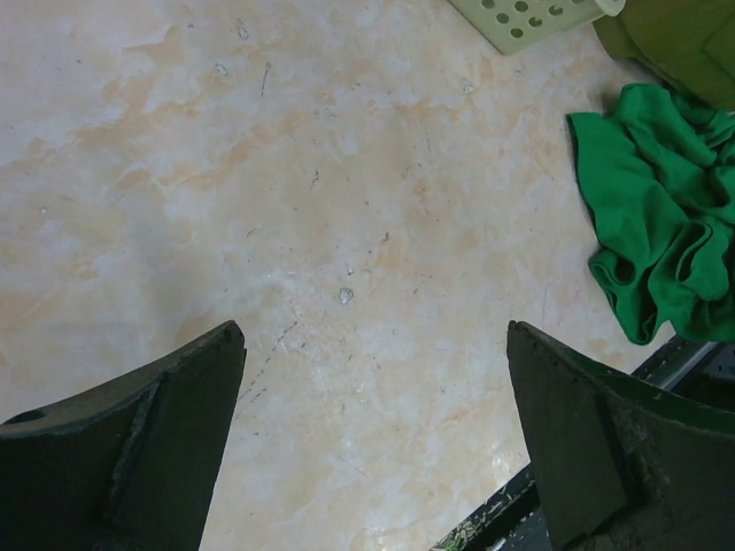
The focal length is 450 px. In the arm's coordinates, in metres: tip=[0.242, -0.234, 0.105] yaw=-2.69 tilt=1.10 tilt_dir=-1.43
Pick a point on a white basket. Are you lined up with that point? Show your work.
White basket: at (513, 23)
Where the gripper would land if lowered vertically: (284, 335)
Gap right in the picture: about 0.139 m
Gap up in the picture: about 0.205 m
Picture right, in the arm's axes = (cos(yaw), sin(yaw)) = (cos(-2.69), sin(-2.69)) = (-0.900, -0.436)
Picture up, in the arm's axes = (-sin(yaw), cos(yaw)) = (0.436, -0.900)
Move = gap right * picture right + gap up * picture up = 0.139 * (-0.900, -0.436) + 0.205 * (0.436, -0.900) = (-0.036, -0.245) m
Target = tip + move = (0.242, -0.234) + (-0.036, -0.245) = (0.206, -0.479) m
Length of the move = sqrt((-0.036)^2 + (-0.245)^2) = 0.248 m
Lined up (within 0.02 m)? 0.248 >= 0.02, so no
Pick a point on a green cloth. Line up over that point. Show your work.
Green cloth: at (657, 160)
Where the gripper would land if lowered vertically: (284, 335)
Gap right in the picture: about 0.338 m
Gap up in the picture: about 0.157 m
Picture right, in the arm's axes = (cos(yaw), sin(yaw)) = (cos(-2.69), sin(-2.69)) = (-0.900, -0.436)
Picture up, in the arm's axes = (-sin(yaw), cos(yaw)) = (0.436, -0.900)
Move = gap right * picture right + gap up * picture up = 0.338 * (-0.900, -0.436) + 0.157 * (0.436, -0.900) = (-0.236, -0.289) m
Target = tip + move = (0.242, -0.234) + (-0.236, -0.289) = (0.006, -0.523) m
Length of the move = sqrt((-0.236)^2 + (-0.289)^2) = 0.373 m
Lined up to begin with (within 0.02 m)? 0.373 >= 0.02, so no
